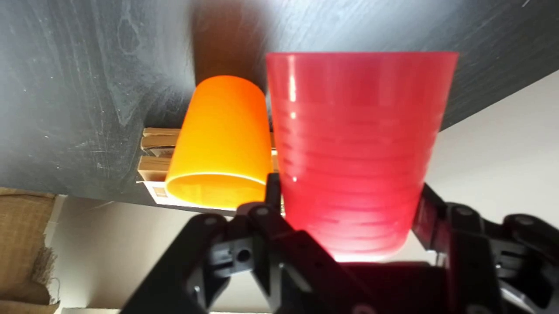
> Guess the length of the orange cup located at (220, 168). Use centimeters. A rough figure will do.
around 11 centimetres
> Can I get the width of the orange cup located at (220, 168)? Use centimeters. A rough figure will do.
Just about 7 centimetres.
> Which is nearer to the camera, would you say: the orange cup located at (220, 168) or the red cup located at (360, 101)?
It's the red cup.
